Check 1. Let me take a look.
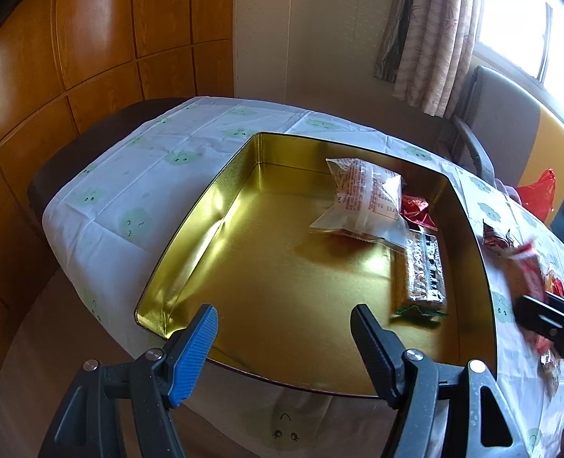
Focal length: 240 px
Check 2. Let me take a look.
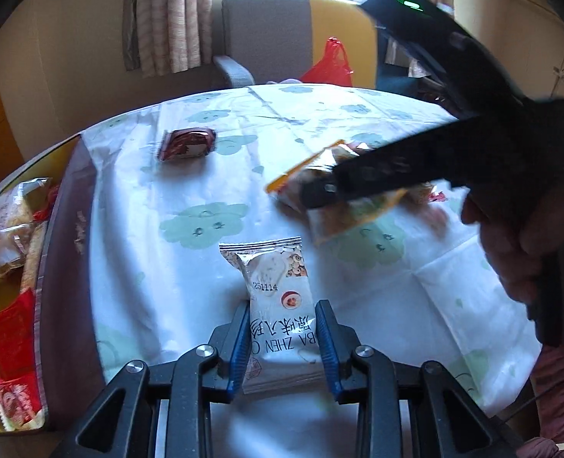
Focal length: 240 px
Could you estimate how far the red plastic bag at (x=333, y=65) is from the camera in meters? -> 0.609 metres, roughly.
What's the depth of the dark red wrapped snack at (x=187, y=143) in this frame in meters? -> Roughly 0.215 metres.
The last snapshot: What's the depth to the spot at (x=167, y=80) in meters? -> 0.982 metres or so.
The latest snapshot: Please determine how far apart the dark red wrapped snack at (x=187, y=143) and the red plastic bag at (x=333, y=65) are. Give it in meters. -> approx 0.643 metres
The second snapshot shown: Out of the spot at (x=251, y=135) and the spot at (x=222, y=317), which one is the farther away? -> Probably the spot at (x=251, y=135).
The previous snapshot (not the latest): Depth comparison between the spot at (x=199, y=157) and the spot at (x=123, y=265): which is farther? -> I'd go with the spot at (x=199, y=157).
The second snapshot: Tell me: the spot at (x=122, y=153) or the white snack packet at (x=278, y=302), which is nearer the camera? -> It looks like the white snack packet at (x=278, y=302) is nearer.
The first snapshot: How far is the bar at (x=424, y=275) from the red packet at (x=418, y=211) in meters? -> It's about 0.088 metres.
